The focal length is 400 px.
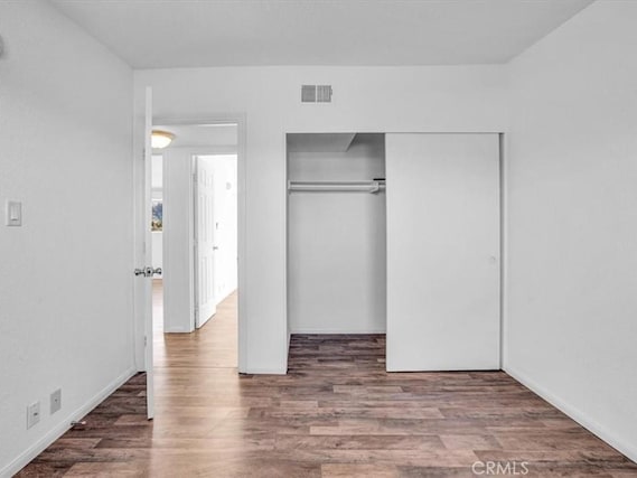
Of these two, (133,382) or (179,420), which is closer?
(179,420)

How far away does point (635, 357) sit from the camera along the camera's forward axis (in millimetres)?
2025

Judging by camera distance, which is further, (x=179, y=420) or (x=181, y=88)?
(x=181, y=88)

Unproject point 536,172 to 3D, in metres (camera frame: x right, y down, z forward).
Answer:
(1.60, -0.48, 2.88)

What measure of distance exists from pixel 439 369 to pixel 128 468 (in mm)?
2353

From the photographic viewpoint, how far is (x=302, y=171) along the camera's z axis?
4.59 metres

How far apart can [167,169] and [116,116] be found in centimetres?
161

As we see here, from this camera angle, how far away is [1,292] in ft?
6.47

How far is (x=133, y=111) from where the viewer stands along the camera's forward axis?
11.0 feet

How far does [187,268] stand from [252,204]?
1.75 metres

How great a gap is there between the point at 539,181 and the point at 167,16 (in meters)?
2.73

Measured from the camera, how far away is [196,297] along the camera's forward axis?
483 centimetres

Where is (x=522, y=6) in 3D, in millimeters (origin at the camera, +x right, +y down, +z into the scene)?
(1212, -1384, 2343)

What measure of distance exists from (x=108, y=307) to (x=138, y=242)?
1.98 feet

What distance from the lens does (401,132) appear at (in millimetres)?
3294

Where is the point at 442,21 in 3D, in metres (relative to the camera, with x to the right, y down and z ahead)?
(0.80, -1.39, 2.54)

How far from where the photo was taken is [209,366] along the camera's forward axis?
11.5 ft

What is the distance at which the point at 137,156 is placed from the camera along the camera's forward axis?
336 centimetres

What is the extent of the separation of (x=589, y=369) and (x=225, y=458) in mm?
2147

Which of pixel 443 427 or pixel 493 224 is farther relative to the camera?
pixel 493 224

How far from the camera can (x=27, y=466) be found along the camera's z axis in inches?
82.2
